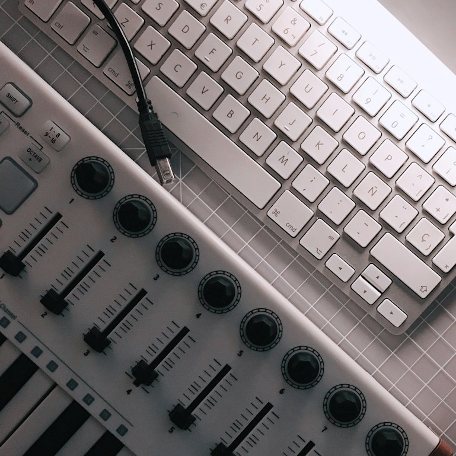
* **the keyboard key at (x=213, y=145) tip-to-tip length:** 9.1 centimetres
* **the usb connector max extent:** 4.5 centimetres
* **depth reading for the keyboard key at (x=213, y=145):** 41.5 centimetres
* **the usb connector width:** 1.2 centimetres
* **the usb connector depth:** 40.2 centimetres
